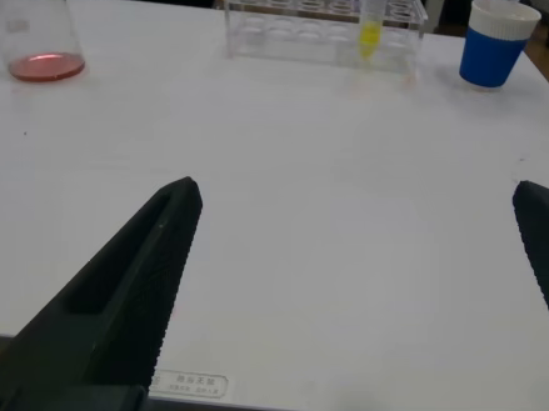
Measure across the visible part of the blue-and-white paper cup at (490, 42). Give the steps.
Physical size ≈ 6.5 cm
Edge pixels: (466, 38), (523, 48)
Apparent size = sqrt((523 - 466)^2 + (48 - 38)^2) = 58 px
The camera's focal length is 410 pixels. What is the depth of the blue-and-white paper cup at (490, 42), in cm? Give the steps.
Distance from the camera = focal length * physical size / apparent size = 410 * 6.5 / 58 = 45.9 cm
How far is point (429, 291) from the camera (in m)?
0.275
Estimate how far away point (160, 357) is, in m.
0.225
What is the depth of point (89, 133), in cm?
37.1
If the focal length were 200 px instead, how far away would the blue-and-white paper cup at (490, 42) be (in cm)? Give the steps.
Distance from the camera = focal length * physical size / apparent size = 200 * 6.5 / 58 = 22.4 cm
